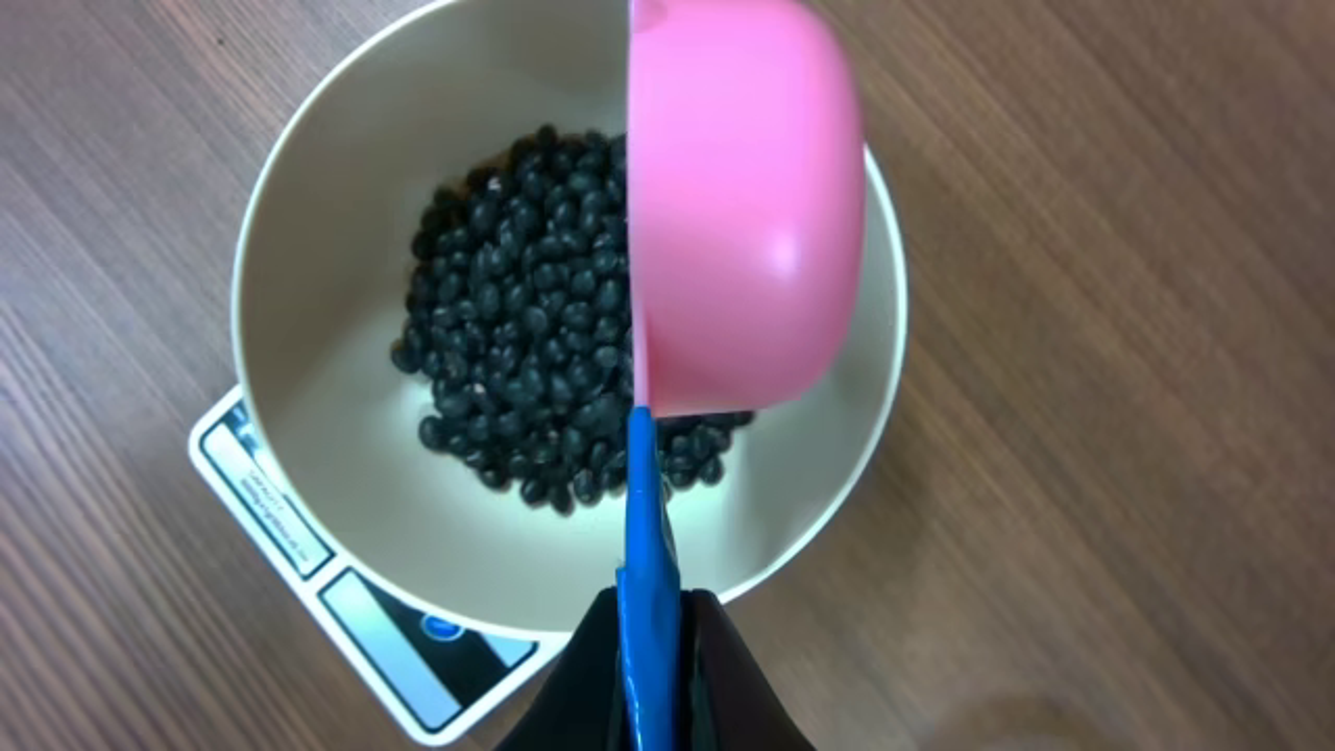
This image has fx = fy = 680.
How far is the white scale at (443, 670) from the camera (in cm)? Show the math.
Real size ≈ 14.8 cm
Edges: (190, 456), (502, 700)
Size in the image = √((502 − 190)² + (700 − 456)²) = 396 px
Distance = focal length × real size / size in the image = 680 × 14.8 / 396 = 25.4 cm
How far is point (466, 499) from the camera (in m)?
0.215
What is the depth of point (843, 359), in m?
0.189
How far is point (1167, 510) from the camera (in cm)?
26.3
